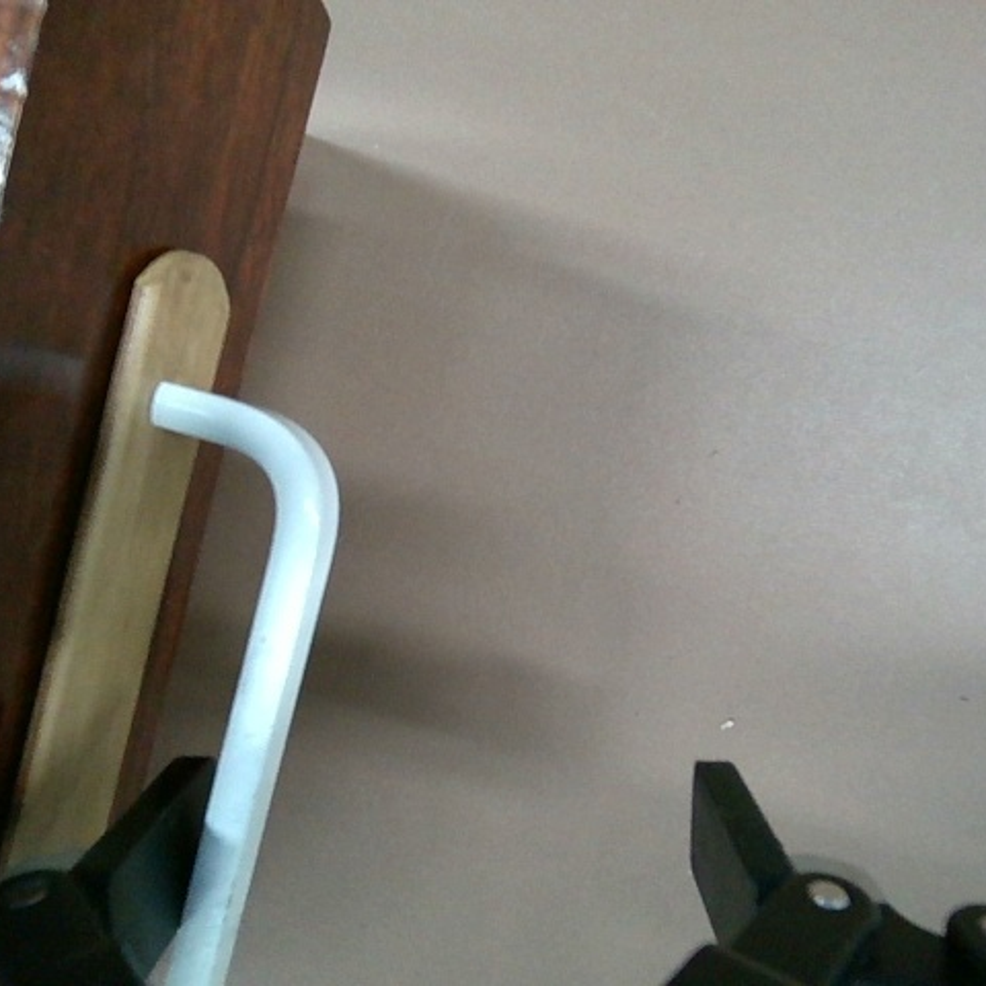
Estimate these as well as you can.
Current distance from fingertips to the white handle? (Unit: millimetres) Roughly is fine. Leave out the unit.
86
